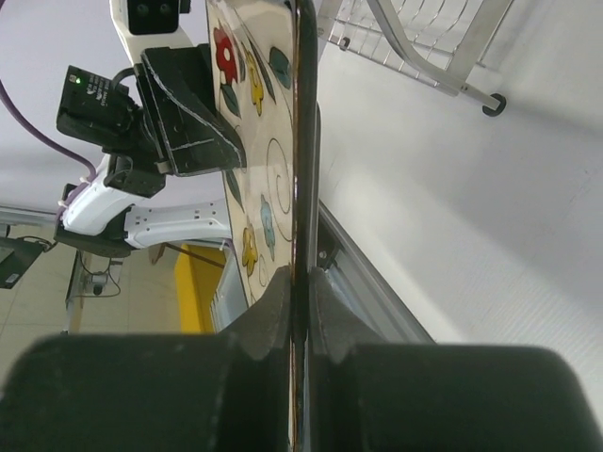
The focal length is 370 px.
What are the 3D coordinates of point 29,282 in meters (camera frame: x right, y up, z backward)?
(-2.297, -0.430, -3.060)

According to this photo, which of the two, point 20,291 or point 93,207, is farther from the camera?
point 20,291

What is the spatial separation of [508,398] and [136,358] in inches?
1.28

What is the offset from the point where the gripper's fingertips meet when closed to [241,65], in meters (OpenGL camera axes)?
(-0.032, 0.107, -0.049)

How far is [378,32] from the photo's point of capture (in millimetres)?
580

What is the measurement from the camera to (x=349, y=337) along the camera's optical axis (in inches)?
3.07

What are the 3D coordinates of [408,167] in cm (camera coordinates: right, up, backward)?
(14.3, 8.6, -49.7)

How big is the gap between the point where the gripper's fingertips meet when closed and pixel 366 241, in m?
0.41

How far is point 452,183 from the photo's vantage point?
42.8 cm

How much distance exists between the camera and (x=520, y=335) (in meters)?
0.34

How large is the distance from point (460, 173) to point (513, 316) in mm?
167

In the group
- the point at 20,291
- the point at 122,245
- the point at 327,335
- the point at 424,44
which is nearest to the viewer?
the point at 327,335

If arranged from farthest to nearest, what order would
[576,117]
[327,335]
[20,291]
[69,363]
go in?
[20,291], [576,117], [327,335], [69,363]

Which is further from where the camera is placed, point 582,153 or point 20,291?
point 20,291

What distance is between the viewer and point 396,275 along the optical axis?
488 millimetres

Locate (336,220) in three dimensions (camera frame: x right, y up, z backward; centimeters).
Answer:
(5.9, 1.7, -63.2)

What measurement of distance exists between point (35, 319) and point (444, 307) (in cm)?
349.6

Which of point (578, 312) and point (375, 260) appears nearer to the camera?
point (578, 312)

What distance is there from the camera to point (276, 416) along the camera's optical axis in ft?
0.20

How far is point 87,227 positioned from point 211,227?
182 mm

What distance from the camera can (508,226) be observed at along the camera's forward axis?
0.36m

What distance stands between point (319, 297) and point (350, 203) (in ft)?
1.66

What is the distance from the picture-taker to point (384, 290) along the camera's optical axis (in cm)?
50.0

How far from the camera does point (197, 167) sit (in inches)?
11.48

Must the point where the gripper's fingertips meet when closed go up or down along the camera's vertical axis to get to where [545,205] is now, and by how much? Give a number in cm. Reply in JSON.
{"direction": "up", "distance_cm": 4.1}

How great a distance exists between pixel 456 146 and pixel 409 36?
0.21 metres

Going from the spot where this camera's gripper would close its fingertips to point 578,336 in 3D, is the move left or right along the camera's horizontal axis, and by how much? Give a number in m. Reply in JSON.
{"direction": "right", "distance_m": 0.226}
